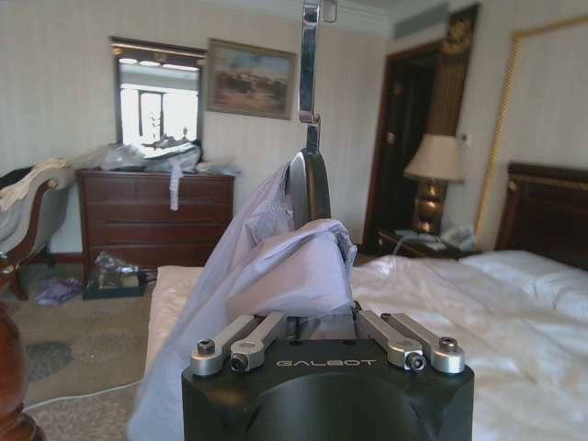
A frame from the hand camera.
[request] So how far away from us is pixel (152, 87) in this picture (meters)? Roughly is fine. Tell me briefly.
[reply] I'd say 3.1 metres.
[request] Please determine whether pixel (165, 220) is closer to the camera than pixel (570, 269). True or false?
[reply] false
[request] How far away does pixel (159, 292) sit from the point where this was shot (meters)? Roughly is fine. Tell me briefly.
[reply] That's 1.4 metres.
